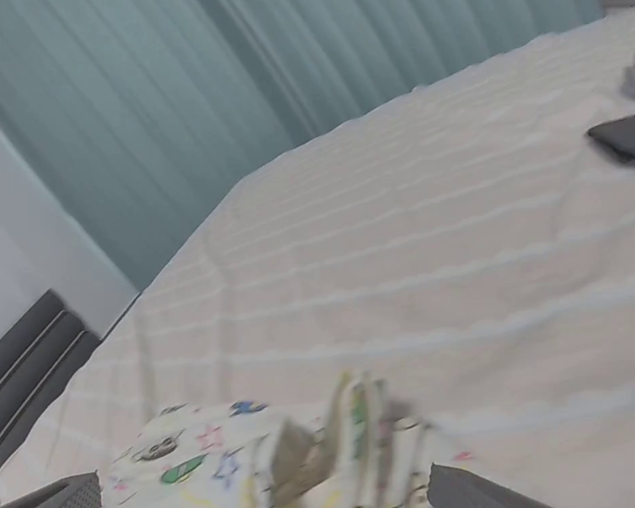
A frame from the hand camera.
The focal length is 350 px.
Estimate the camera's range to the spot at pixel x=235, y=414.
0.25 m
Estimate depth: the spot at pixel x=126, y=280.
2.22 m
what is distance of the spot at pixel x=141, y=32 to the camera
1.35 m
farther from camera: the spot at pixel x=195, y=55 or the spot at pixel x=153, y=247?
the spot at pixel x=153, y=247
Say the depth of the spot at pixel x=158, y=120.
1.60 m
